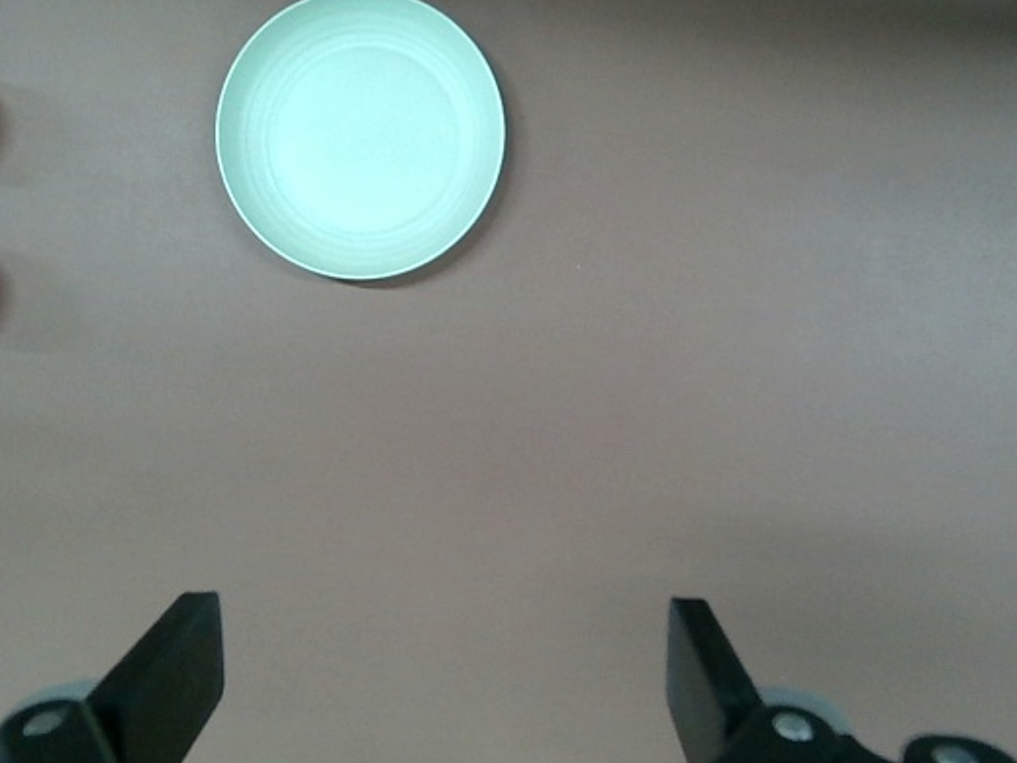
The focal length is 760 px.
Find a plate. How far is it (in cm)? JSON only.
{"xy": [361, 128], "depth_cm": 61.0}
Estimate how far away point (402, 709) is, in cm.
63.3
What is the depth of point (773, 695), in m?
0.62
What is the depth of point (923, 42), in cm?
60.4
